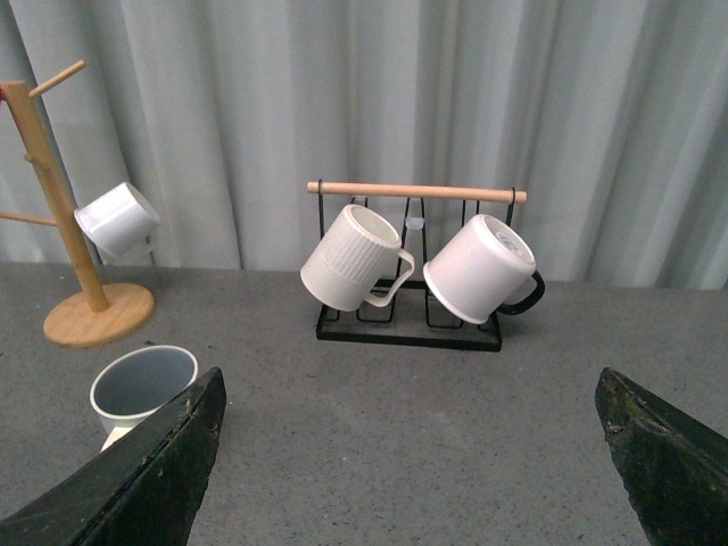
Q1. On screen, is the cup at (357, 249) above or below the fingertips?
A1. above

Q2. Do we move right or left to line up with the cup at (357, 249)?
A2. left

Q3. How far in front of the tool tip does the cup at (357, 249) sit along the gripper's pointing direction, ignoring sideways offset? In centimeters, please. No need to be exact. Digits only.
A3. 35

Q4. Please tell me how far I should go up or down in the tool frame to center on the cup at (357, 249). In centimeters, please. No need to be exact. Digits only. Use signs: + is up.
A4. -14

